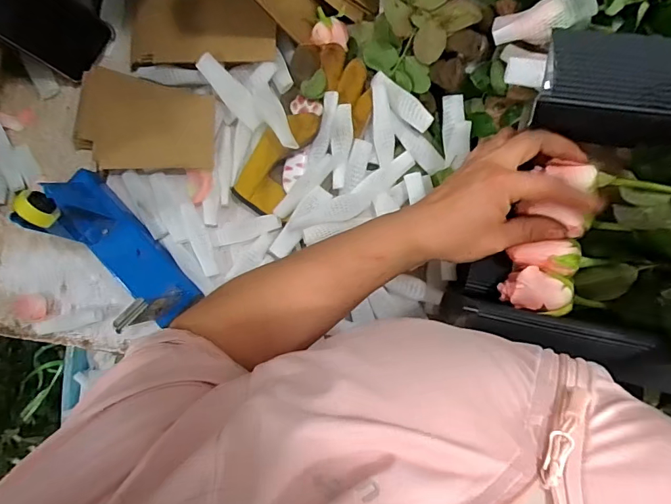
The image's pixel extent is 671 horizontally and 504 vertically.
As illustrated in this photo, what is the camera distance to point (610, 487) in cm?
17.1

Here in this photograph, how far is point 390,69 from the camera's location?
48.0 centimetres

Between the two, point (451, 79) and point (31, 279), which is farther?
point (31, 279)

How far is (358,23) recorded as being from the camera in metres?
0.500

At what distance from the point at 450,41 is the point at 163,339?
39.2 cm

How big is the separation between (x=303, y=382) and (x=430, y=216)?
172 millimetres

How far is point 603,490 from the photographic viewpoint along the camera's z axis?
16.9 cm

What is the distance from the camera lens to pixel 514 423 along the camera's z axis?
0.613ft

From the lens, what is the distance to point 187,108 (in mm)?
516

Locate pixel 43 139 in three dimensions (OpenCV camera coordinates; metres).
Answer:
(-0.379, -0.145, 0.553)

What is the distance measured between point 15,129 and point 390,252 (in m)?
0.523

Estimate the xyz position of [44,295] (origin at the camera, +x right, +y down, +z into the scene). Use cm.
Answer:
(-37.9, 5.7, 54.4)

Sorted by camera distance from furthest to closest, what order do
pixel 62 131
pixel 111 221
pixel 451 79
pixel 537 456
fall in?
pixel 62 131, pixel 111 221, pixel 451 79, pixel 537 456

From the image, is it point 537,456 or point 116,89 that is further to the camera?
point 116,89

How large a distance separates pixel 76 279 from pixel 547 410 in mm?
561

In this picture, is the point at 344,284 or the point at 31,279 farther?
the point at 31,279

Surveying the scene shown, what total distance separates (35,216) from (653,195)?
53.3 centimetres

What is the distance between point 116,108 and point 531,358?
20.59 inches

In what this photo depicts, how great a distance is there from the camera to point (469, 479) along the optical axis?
6.55 inches

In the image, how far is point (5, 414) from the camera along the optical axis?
136.3cm

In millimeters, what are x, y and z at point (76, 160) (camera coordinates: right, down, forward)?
(-334, -118, 552)

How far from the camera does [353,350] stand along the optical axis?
231 mm

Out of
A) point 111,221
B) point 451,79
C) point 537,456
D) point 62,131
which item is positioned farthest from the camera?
point 62,131
